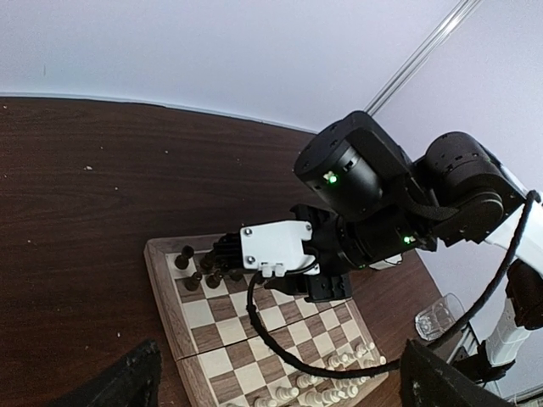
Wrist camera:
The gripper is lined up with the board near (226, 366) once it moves 58 mm left and 176 mm down.
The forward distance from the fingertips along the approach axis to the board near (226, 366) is 115 mm.
